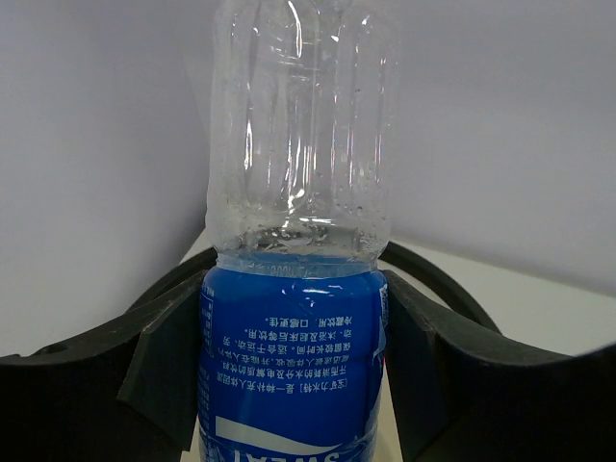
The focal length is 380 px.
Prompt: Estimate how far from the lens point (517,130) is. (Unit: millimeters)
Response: From where the picture was taken, point (517,130) is about 356mm away.

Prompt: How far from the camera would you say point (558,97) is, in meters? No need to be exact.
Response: The distance between the lens and point (558,97) is 0.32m.

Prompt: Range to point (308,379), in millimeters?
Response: The range from the camera to point (308,379) is 98mm.

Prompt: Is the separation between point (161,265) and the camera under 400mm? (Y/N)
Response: N

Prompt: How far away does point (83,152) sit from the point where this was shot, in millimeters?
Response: Looking through the camera, point (83,152) is about 368mm away.

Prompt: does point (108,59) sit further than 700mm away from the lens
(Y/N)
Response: N

